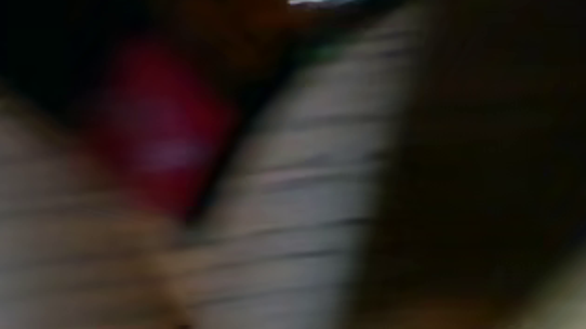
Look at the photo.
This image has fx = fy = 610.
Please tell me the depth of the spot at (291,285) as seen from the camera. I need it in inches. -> 3.5
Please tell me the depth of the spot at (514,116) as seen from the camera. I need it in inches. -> 3.2
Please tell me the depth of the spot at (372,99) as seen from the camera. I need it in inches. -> 2.9
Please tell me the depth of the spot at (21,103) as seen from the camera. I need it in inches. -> 2.5
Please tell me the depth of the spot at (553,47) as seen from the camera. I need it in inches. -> 3.0
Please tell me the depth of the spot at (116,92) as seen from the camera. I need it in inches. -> 2.6
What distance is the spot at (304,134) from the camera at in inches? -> 3.0
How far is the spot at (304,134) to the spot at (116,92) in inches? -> 0.9
